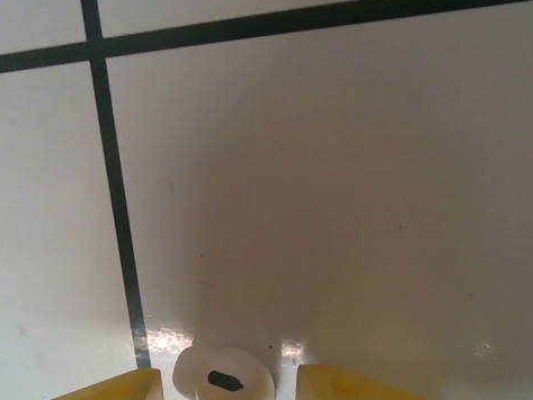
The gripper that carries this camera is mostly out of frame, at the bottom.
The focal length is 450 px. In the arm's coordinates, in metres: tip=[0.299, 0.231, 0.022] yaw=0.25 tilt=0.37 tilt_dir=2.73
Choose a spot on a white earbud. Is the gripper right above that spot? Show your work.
White earbud: pixel (224, 389)
Going straight down, the gripper lands at: (230, 387)
Offset right in the image ≈ -0.001 m
Offset up in the image ≈ 0.000 m
Image right, in the arm's axes = (cos(yaw), sin(yaw)) = (cos(0.25), sin(0.25)) = (0.969, 0.247)
Image up, in the arm's axes = (-sin(yaw), cos(yaw)) = (-0.247, 0.969)
Move = offset right × image right + offset up × image up = -0.001 × (0.969, 0.247) + 0.000 × (-0.247, 0.969) = (-0.001, 0.000) m
New position = tip + move = (0.299, 0.231) + (-0.001, 0.000) = (0.298, 0.231) m
Length of the move = √((-0.001)² + 0.000²) = 0.001 m
Lined up (within 0.02 m)? 0.001 < 0.02, so yes
